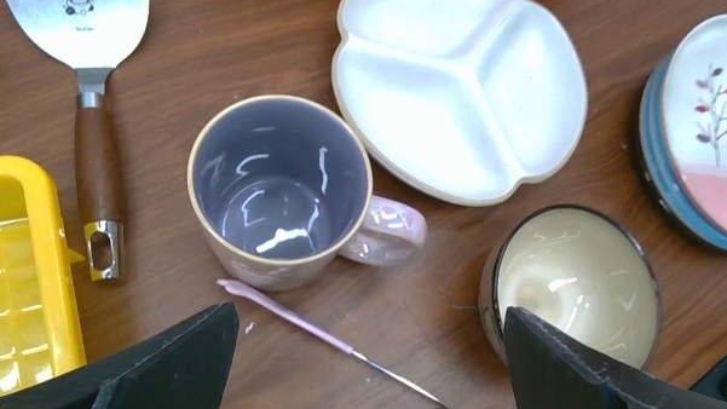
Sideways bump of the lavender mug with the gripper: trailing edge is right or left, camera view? Right
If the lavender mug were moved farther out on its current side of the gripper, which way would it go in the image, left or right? Left
